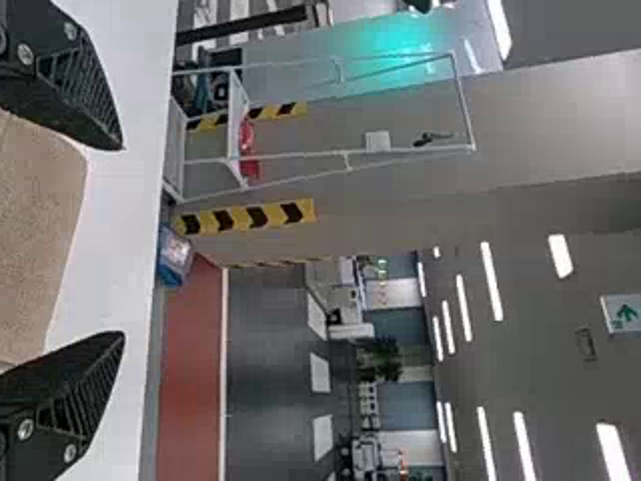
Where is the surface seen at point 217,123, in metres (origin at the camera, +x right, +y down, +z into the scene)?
(-0.608, -0.686, 2.503)

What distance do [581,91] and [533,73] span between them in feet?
0.783

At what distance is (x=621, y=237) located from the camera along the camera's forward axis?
302.1cm

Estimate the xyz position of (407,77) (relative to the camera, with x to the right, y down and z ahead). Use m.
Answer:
(0.474, -0.900, 2.430)

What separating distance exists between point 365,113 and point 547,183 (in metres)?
0.960

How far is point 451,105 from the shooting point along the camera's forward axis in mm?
2323

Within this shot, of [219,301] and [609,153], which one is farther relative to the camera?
[219,301]

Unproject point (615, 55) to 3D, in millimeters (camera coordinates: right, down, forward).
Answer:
(1465, -924, 2266)

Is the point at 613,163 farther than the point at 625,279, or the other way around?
the point at 625,279

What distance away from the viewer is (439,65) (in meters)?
2.433

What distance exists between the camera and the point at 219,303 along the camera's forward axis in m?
3.116

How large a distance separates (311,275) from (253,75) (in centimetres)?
484.6

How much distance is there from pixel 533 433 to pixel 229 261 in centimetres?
444.4

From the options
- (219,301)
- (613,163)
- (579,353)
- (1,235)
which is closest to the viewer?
(1,235)

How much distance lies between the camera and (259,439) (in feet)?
12.171

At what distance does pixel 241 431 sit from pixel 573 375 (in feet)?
9.662

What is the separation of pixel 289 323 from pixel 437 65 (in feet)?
12.148

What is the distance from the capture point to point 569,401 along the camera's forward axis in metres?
4.175

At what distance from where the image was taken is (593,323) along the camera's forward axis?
3.540 metres

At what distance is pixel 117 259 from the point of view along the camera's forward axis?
0.471 m

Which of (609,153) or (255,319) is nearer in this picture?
(609,153)

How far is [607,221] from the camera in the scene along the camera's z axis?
2568 millimetres

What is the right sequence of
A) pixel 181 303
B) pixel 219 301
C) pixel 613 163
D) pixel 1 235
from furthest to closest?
pixel 219 301 → pixel 181 303 → pixel 613 163 → pixel 1 235
